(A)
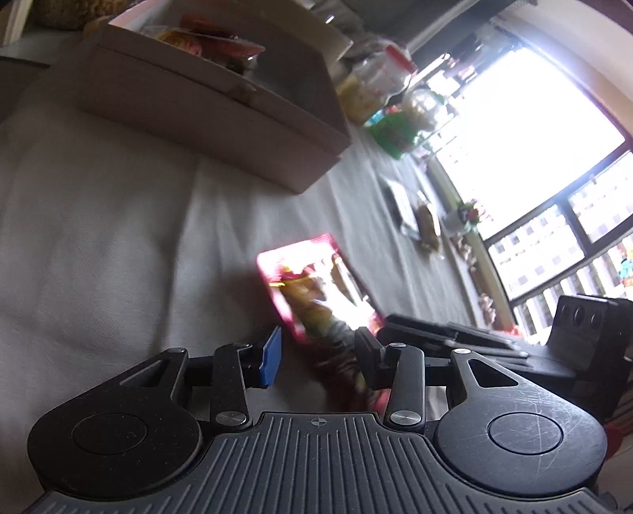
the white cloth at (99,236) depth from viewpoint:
11.6cm
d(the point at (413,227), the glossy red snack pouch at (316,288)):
27.3cm
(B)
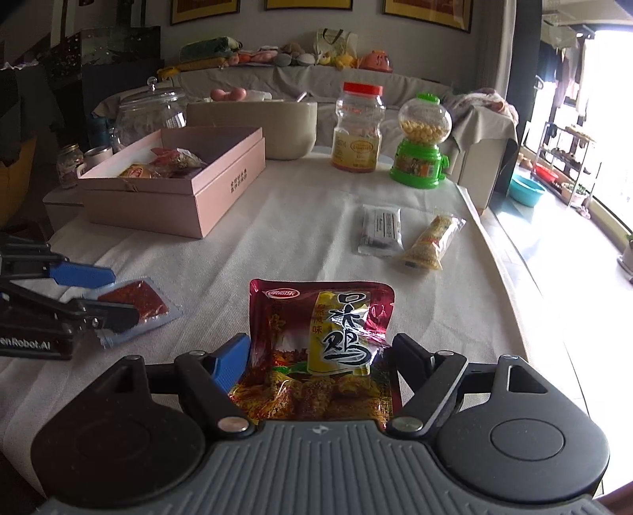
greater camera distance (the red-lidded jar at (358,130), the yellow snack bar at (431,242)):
The red-lidded jar
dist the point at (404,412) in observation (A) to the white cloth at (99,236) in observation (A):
14.7cm
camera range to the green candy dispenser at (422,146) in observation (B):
41.6cm
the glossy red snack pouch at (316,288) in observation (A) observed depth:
15.7cm
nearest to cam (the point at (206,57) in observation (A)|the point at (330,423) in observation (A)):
The point at (330,423) in observation (A)
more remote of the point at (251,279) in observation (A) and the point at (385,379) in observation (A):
The point at (251,279) in observation (A)
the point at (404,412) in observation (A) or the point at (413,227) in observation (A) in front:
The point at (404,412) in observation (A)
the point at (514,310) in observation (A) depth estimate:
237.3cm
